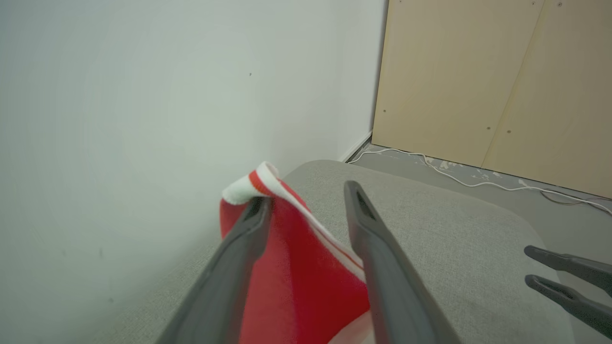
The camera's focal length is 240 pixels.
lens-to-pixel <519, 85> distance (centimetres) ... 86.8
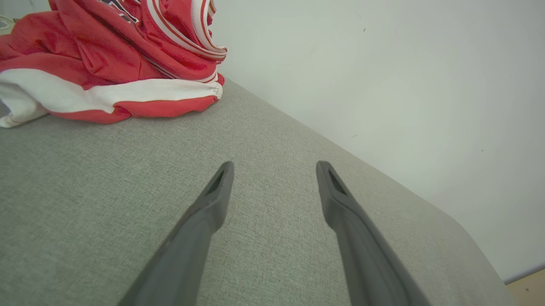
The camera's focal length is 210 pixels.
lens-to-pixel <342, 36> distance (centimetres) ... 50.9
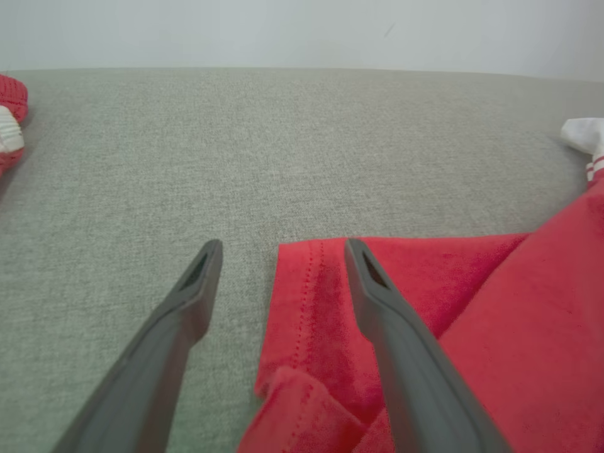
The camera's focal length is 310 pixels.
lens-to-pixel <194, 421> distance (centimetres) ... 9.4
